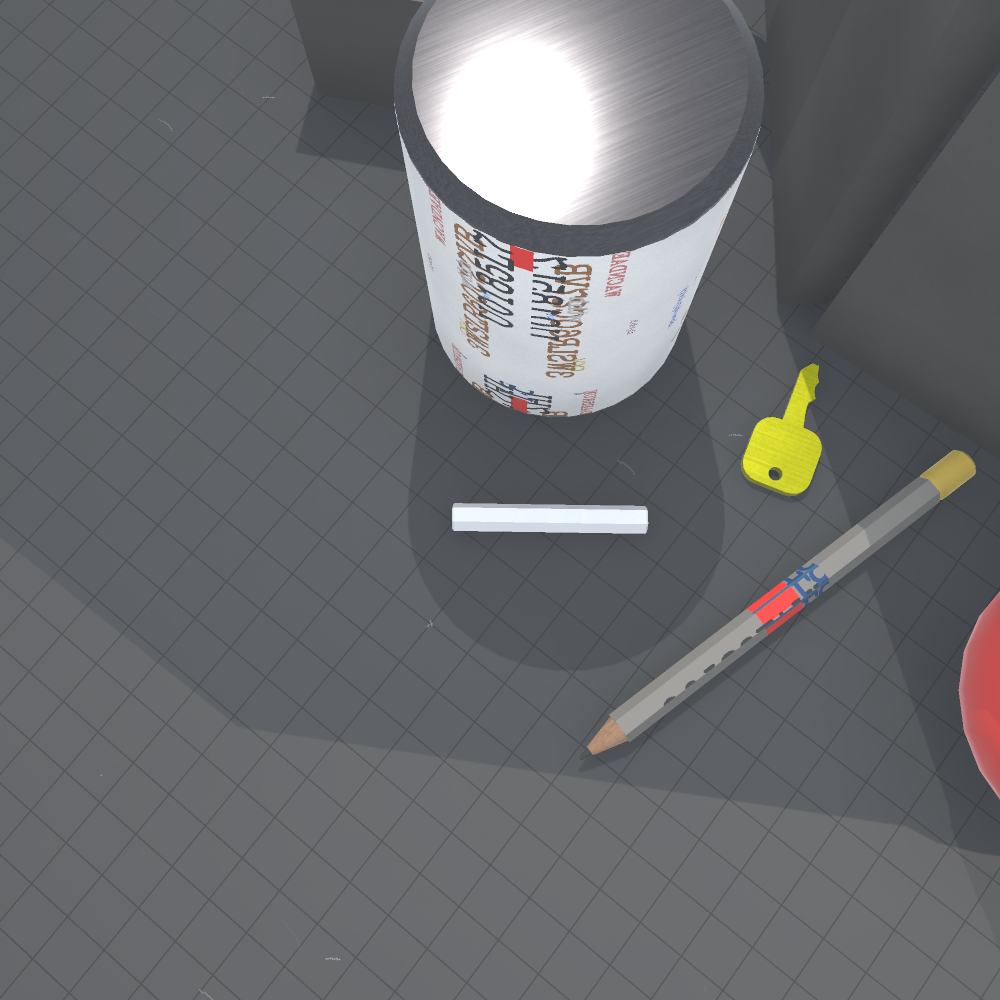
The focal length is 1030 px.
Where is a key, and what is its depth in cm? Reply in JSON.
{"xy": [785, 443], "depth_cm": 29.5}
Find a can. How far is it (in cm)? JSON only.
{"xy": [571, 182], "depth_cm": 19.7}
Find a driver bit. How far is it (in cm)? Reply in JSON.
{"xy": [549, 518], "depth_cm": 28.7}
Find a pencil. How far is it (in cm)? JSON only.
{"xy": [782, 602], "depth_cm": 28.0}
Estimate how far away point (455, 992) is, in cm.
26.6
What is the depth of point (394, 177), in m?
0.319
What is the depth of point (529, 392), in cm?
27.8
